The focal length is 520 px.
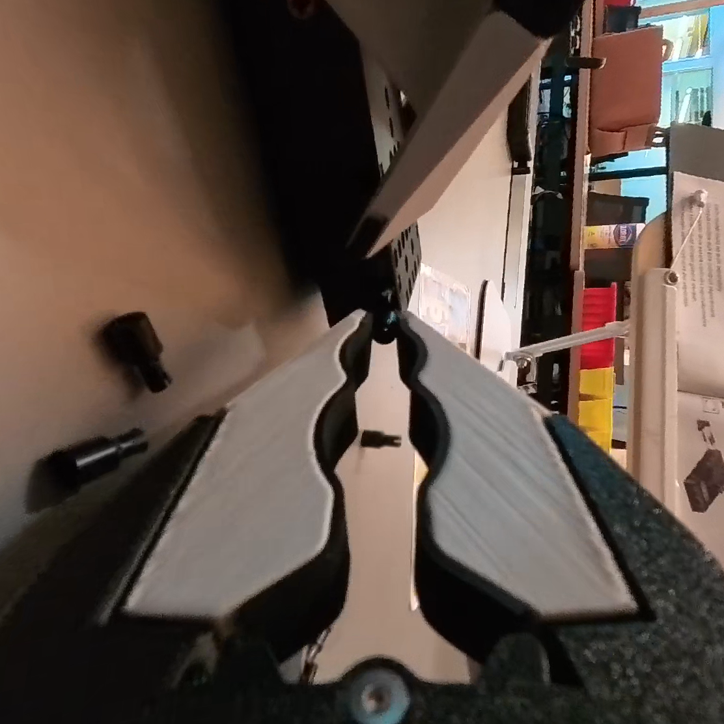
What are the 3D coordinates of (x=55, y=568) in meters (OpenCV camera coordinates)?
(-0.040, 0.027, 0.071)

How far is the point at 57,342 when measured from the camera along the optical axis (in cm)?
9.5

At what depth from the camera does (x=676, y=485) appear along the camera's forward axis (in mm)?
333

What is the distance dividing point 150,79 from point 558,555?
0.118 m

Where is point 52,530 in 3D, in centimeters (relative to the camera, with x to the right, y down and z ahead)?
(-5.4, 3.0, 9.5)

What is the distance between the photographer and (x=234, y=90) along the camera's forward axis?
13.6 cm

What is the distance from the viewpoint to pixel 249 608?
65 mm

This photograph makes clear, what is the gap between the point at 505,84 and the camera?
11.3 cm

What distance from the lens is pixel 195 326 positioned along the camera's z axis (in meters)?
0.127

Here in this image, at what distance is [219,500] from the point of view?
0.080 meters

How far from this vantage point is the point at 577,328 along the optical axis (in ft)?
5.514

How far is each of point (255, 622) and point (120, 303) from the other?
69 mm

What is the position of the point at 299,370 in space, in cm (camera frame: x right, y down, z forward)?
(-1.2, 0.2, 11.0)

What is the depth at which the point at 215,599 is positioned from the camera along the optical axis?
66 millimetres
